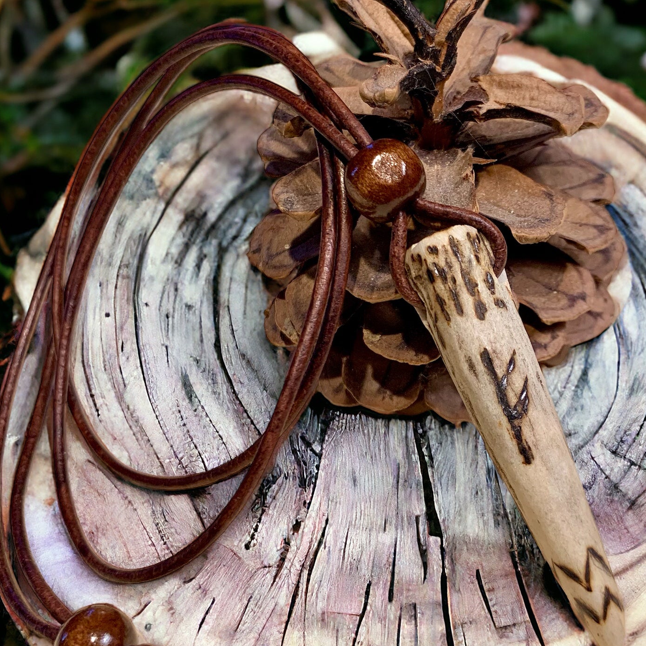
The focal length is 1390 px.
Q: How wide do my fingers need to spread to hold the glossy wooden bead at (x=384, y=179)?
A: 1.2 centimeters or so.
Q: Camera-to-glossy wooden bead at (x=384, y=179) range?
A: It's roughly 20.3 centimeters from the lens.
